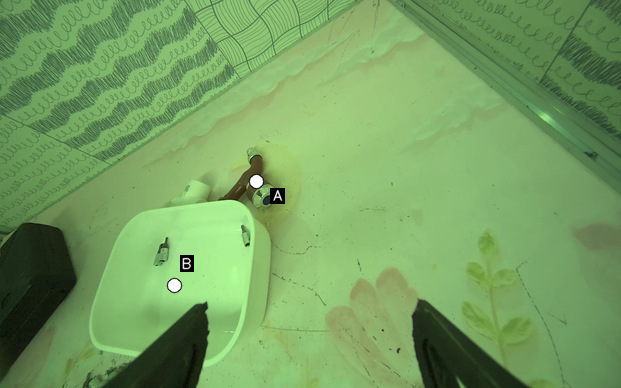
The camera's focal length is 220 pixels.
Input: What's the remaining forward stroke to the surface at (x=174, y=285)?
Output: around 6.8 in
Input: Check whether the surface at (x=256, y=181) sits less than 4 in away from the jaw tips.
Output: nope
